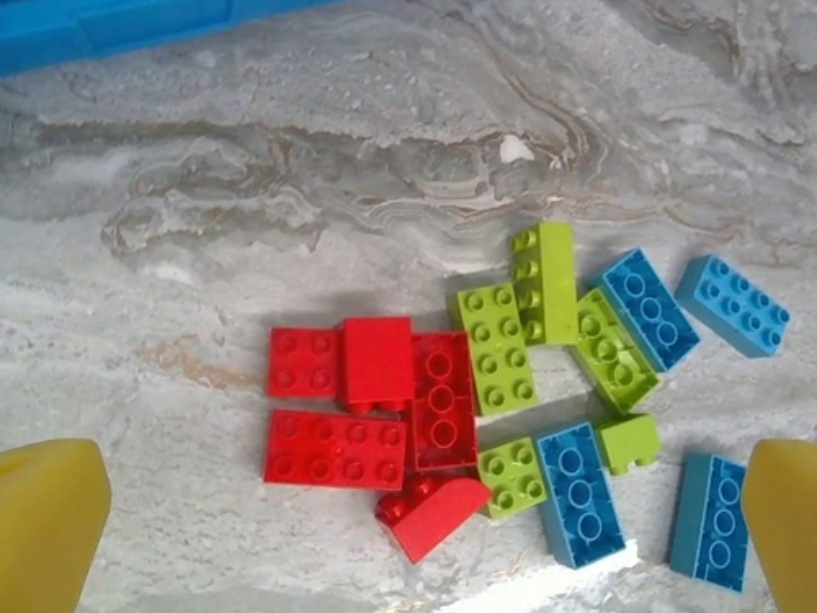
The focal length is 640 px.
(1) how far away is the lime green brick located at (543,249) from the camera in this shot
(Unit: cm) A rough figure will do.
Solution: 33 cm
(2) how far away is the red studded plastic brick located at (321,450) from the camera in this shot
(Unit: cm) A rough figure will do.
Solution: 29 cm
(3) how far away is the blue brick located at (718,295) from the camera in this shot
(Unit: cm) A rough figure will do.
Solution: 37 cm
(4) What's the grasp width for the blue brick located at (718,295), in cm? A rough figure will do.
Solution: 4 cm
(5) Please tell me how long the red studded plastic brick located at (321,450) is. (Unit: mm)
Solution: 62 mm
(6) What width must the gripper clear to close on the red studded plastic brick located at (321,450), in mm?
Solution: 32 mm
